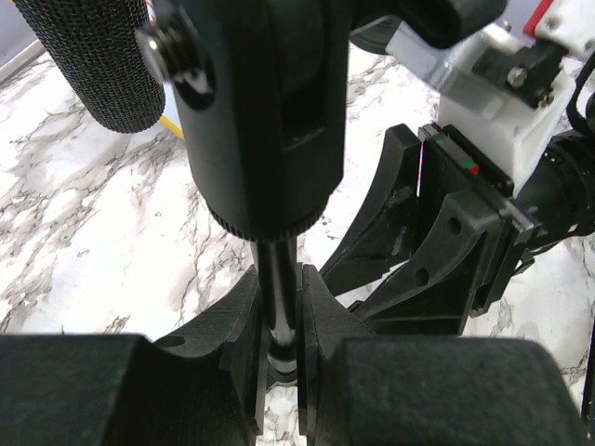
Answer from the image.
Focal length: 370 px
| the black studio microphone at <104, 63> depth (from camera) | 133 millimeters. |
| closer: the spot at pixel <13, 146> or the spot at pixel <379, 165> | The spot at pixel <379, 165>. |
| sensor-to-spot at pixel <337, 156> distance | 74 millimeters. |
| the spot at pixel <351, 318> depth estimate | 90 millimeters. |
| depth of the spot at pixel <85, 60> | 129 millimeters. |
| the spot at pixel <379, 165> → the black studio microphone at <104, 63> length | 137 millimeters. |
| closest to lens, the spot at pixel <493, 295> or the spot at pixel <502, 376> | The spot at pixel <502, 376>. |
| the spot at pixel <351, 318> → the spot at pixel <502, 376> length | 59 millimeters. |
